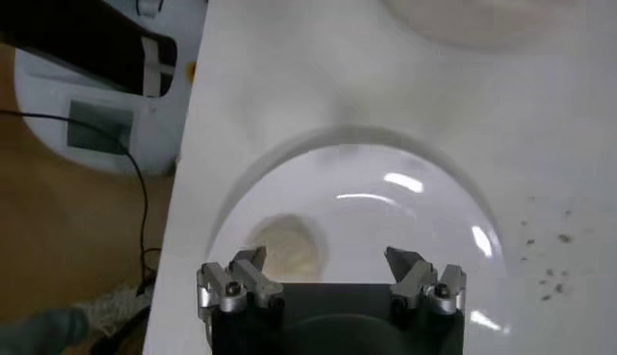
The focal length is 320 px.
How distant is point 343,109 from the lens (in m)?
0.358

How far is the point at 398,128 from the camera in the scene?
36.0 cm

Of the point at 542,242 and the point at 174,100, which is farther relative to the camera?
the point at 174,100

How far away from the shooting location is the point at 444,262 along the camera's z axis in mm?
346

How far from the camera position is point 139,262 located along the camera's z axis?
3.481 feet

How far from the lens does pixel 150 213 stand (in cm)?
105.5

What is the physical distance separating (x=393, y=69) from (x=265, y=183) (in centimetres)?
19.7

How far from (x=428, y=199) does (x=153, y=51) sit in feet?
2.674

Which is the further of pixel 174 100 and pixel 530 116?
pixel 174 100

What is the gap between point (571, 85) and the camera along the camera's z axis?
372 mm

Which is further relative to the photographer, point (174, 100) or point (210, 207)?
point (174, 100)

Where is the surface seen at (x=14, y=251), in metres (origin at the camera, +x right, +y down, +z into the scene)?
(-0.992, 0.241, 1.047)

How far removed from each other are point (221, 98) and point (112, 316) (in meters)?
0.933

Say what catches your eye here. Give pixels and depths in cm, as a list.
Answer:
- plate (387, 194): 34.4 cm

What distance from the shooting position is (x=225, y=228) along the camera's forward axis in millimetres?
320

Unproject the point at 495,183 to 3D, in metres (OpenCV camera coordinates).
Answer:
(0.211, 0.006, 0.362)

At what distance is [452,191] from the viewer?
33.7 cm

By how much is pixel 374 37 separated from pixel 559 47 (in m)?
0.224
